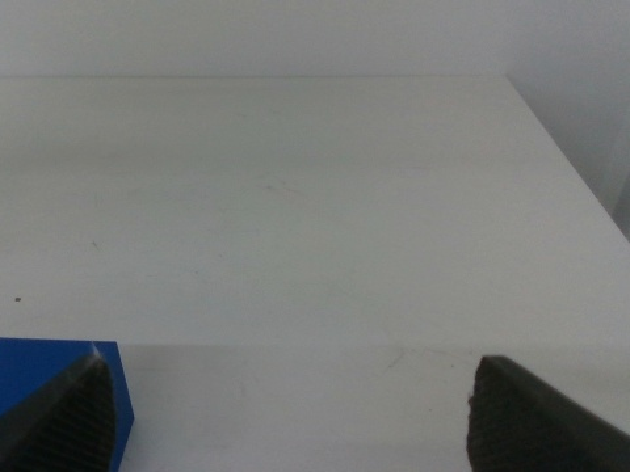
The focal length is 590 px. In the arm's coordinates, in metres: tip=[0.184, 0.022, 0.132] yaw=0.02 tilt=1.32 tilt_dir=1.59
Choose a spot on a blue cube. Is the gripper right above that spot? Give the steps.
Blue cube: at (13, 374)
Going straight down, the gripper lands: below the image
Gap right in the image: about -0.108 m
Gap up in the image: about 0.087 m
Image right, in the arm's axes = (cos(yaw), sin(yaw)) = (cos(0.02), sin(0.02)) = (1.000, 0.020)
Image up, in the arm's axes = (-sin(yaw), cos(yaw)) = (-0.020, 1.000)
Move = gap right * image right + gap up * image up = -0.108 * (1.000, 0.020) + 0.087 * (-0.020, 1.000) = (-0.110, 0.085) m
New position = tip + move = (0.184, 0.022) + (-0.110, 0.085) = (0.074, 0.107) m
Length of the move = sqrt((-0.110)^2 + 0.085^2) = 0.139 m
Lined up (within 0.02 m)? 0.139 >= 0.02, so no
